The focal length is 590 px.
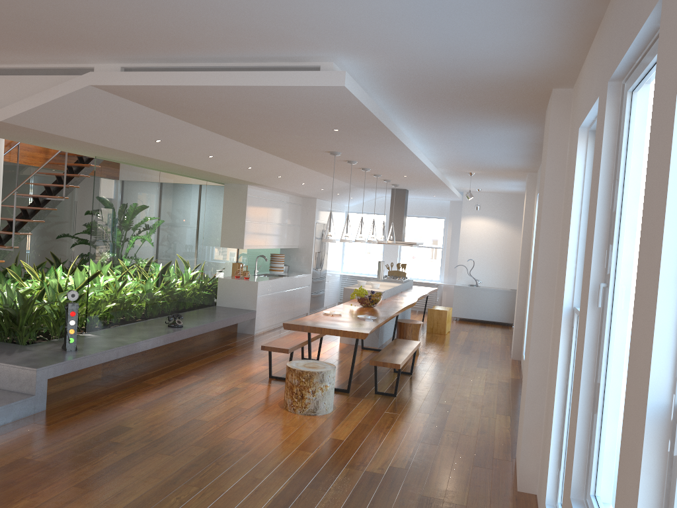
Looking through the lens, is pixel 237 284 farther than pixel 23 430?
Yes

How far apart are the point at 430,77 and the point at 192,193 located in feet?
16.7

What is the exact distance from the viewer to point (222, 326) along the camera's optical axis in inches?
310

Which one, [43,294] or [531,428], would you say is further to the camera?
[43,294]

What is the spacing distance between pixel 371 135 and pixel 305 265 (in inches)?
250

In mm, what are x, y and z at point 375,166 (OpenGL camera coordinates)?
(477, 1118, -7480)

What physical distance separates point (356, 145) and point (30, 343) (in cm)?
368

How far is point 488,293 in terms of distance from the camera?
12.0 metres

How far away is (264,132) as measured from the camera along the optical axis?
5.44m

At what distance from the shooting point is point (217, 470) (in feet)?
12.9

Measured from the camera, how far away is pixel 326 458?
4.30 metres

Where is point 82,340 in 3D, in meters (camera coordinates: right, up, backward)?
(-2.59, -0.87, -5.94)

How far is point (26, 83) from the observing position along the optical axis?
4281mm

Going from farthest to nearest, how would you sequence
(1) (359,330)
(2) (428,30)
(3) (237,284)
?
(3) (237,284)
(1) (359,330)
(2) (428,30)

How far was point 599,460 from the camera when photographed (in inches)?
88.8

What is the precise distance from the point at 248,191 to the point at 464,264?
5.53 metres

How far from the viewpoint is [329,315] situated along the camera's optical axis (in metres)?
6.68

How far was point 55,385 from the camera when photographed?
538 centimetres

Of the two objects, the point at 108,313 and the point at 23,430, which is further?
the point at 108,313

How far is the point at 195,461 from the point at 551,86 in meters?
3.48

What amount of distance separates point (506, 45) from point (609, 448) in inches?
81.0

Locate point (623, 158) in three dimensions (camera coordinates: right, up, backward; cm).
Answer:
(109, 36, -224)

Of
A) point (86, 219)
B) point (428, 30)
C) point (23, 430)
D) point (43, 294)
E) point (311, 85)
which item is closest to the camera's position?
point (428, 30)
